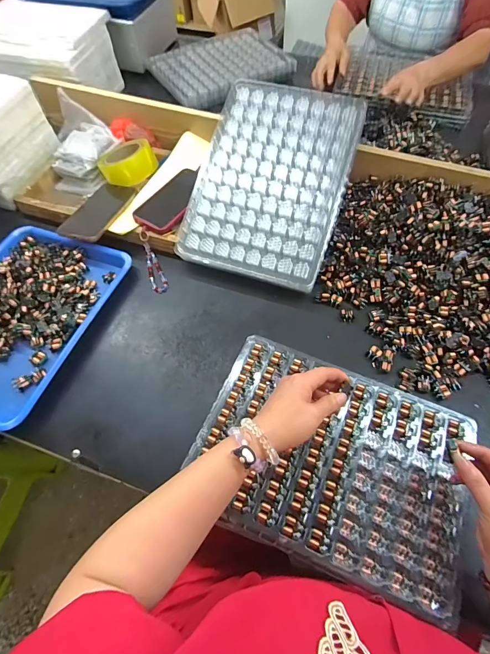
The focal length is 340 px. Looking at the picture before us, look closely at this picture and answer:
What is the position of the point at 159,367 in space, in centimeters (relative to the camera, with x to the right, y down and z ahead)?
(-13.3, 6.3, 54.2)

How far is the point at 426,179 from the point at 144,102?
0.598 meters

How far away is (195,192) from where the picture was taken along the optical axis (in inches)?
23.84

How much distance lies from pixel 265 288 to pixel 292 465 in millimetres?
293

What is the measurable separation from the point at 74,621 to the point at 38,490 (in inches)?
39.83

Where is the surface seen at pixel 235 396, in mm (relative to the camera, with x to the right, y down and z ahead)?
(-13, 98, 485)

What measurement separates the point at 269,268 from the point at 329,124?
276 millimetres

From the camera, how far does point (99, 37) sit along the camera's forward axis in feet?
2.705

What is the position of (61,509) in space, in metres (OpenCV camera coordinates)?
(-0.556, 0.555, 1.069)

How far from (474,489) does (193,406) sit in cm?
35.9

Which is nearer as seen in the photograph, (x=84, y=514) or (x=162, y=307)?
(x=162, y=307)

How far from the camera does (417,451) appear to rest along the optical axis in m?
0.445

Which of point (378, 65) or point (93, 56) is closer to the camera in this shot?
point (93, 56)

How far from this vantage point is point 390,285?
1.910 ft

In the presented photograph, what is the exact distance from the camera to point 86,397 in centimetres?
52.5

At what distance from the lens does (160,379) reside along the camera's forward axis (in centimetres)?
53.5

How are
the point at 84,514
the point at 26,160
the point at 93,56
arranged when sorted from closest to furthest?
the point at 26,160, the point at 93,56, the point at 84,514

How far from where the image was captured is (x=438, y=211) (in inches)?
22.87

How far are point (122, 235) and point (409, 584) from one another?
0.654m

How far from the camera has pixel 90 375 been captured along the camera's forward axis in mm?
540

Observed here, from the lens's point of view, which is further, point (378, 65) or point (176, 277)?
point (378, 65)

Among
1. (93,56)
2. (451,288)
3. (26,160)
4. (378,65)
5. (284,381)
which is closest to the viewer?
(284,381)

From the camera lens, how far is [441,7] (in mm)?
858
